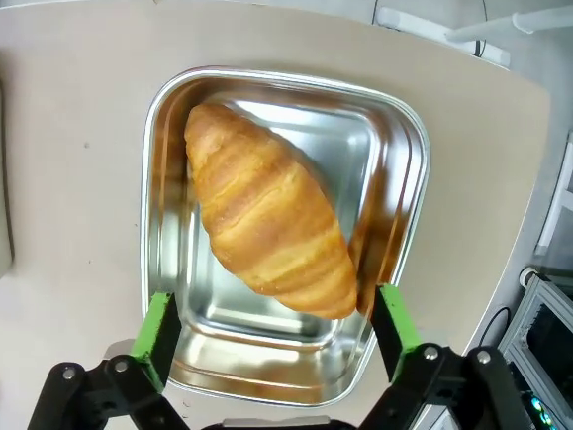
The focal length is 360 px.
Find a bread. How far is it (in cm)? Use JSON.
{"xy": [268, 216], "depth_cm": 17.3}
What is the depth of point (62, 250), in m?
0.24
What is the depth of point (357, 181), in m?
0.21
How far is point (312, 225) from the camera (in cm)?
17.6
